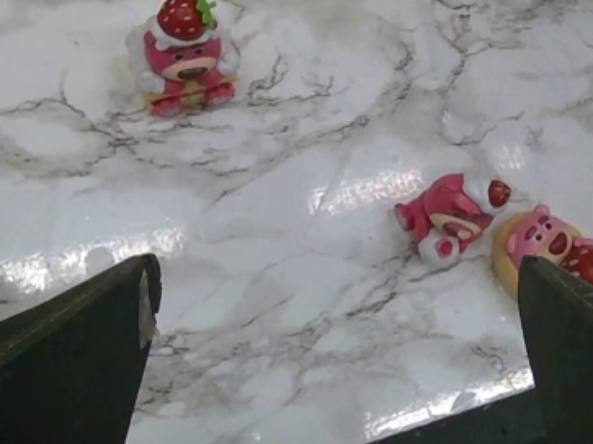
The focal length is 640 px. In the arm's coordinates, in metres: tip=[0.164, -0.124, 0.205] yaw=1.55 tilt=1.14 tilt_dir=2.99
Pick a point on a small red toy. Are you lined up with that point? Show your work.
Small red toy: pixel (459, 208)
Where the gripper would land if lowered straight down: (253, 319)
Gap right in the picture ≈ 0.095 m
Gap up in the picture ≈ 0.052 m
Picture right, in the arm's axes = (cos(yaw), sin(yaw)) = (cos(1.55), sin(1.55)) = (0.021, 1.000)
Picture up, in the arm's axes = (-sin(yaw), cos(yaw)) = (-1.000, 0.021)
Move = gap right × picture right + gap up × picture up = 0.095 × (0.021, 1.000) + 0.052 × (-1.000, 0.021) = (-0.050, 0.096) m
New position = tip + move = (0.164, -0.124) + (-0.050, 0.096) = (0.114, -0.028) m
Distance to move = √((-0.050)² + 0.096²) = 0.108 m
Lined up (within 0.02 m)? 0.108 ≥ 0.02, so no
